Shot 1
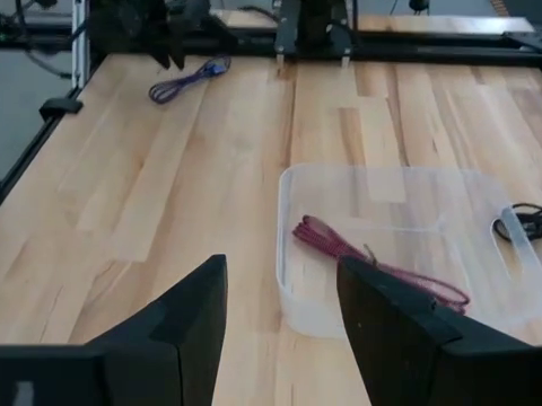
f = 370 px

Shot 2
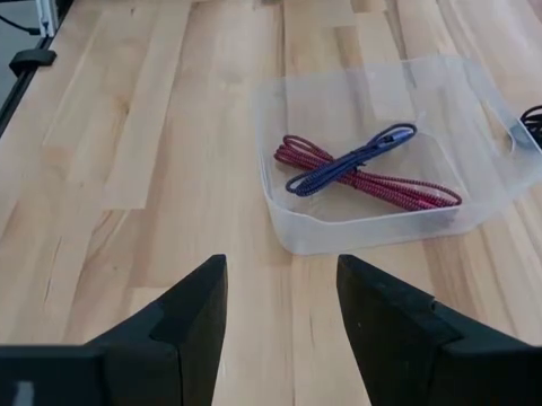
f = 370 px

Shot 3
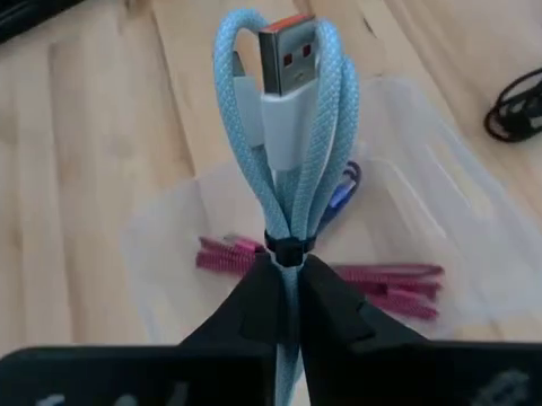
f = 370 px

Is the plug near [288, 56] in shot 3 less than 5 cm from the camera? Nope
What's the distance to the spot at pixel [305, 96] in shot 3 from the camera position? The camera is 8.2 cm from the spot at pixel [305, 96] in shot 3.
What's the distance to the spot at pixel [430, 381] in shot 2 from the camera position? It's roughly 6.4 cm from the lens.
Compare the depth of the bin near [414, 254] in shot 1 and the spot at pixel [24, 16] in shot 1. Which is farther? The spot at pixel [24, 16] in shot 1, it's more distant.
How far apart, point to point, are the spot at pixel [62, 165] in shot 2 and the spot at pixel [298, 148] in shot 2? Looks like 25.2 cm.
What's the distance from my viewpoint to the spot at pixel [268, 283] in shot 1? About 35.5 cm.
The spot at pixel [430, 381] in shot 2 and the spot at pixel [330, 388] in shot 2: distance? About 21.9 cm apart.
